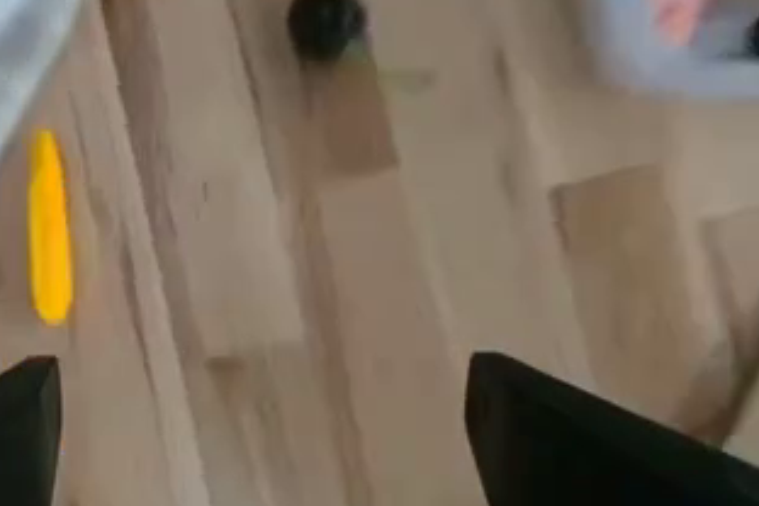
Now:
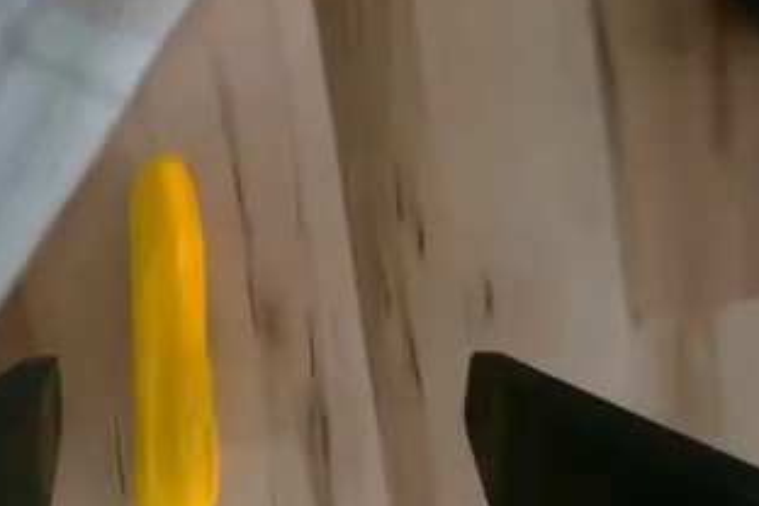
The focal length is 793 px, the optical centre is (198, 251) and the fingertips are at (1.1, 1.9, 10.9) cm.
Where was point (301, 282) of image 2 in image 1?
[114, 190]
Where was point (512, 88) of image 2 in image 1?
[207, 90]
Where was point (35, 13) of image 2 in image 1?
out of view
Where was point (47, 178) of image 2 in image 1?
out of view
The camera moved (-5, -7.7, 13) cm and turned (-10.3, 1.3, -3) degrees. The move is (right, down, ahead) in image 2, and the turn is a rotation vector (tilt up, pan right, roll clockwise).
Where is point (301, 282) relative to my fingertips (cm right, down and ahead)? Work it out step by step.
Match in image 1: (114, 190)
Lens distortion: small
Corrected for the turn = (114, 190) rotated by (10.3, -1.3, 3) degrees = (100, 38)
Disparity in y = 38 - 282 = -244 px
Pixels from centre = 38 - 251 = -213 px
Depth = (focal length × move down - pixels from centre × move ahead) / disparity = (793 × (-7.7) - (-213) × 13) / (-244) = (-6106.1 - (-2769)) / (-244) = -3337.1 / (-244) = 13.7 cm
Right of the camera = (x - centre x) × depth / focal length = (301 - 198) × 13.7 / 793 = 1.8 cm
Down from the camera = (y - centre y) × depth / focal length = (282 - 251) × 13.7 / 793 = 0.5 cm
Offset = (right, down, depth) - fingertips = (1.8, 0.5, 13.7) - (1.1, 1.9, 10.9) = (0.7, -1.4, 2.8) cm
Between the fingers? no
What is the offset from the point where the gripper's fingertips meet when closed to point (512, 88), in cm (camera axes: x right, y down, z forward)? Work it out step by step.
Match in image 1: (207, 90)
Lens distortion: small
Corrected for the turn = (207, 90) rotated by (10.3, -1.3, 3) degrees = (202, -65)
Disparity in x = 202 - 512 = -310 px
Pixels from centre = 202 - 198 = 4 px
Depth = (focal length × move right - pixels from centre × move ahead) / disparity = (793 × (-5) - 4 × 13) / (-310) = (-3965 - 52) / (-310) = -4017 / (-310) = 13.0 cm
Right of the camera = (x - centre x) × depth / focal length = (512 - 198) × 13.0 / 793 = 5.1 cm
Down from the camera = (y - centre y) × depth / focal length = (88 - 251) × 13.0 / 793 = -2.7 cm
Offset = (right, down, depth) - fingertips = (5.1, -2.7, 13.0) - (1.1, 1.9, 10.9) = (4.0, -4.6, 2.1) cm
Between the fingers? no
